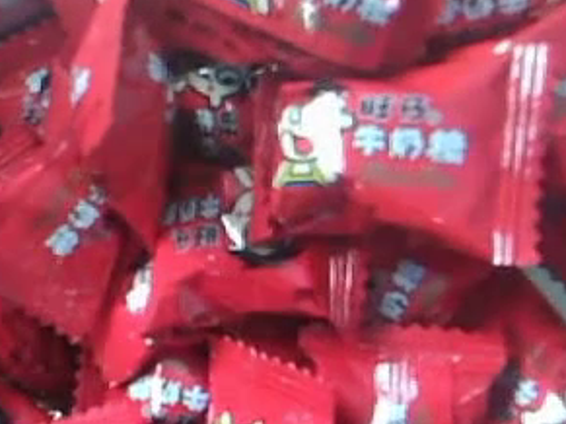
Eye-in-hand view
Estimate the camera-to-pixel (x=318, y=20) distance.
132 millimeters.
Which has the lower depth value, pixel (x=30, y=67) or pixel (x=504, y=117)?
Pixel (x=504, y=117).
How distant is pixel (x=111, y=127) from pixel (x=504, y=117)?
52 millimeters.
